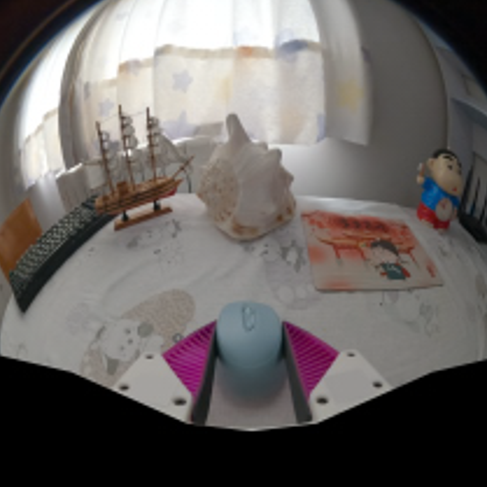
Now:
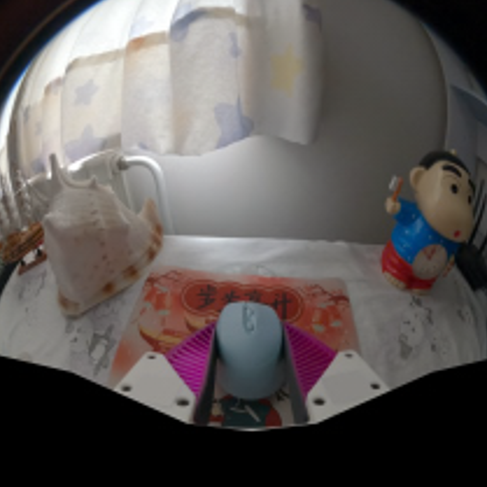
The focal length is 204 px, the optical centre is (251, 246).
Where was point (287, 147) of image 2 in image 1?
[350, 146]
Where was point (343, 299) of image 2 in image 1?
[406, 227]
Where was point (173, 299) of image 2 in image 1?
[327, 224]
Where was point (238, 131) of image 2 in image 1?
[323, 133]
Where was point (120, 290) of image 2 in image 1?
[286, 220]
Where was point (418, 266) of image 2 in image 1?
[438, 212]
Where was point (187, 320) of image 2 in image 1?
[343, 232]
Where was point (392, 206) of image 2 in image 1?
[420, 179]
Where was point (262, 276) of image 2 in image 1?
[365, 215]
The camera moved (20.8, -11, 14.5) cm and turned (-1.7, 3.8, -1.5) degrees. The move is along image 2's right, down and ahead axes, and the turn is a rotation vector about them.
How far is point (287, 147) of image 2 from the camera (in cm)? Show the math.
Match in image 1: (350, 146)
Lens distortion: too large to triangulate
Depth by eye ≈ 40.5 cm
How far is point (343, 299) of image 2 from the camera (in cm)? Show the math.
Match in image 1: (406, 227)
Lens distortion: too large to triangulate
Depth by eye ≈ 23.4 cm
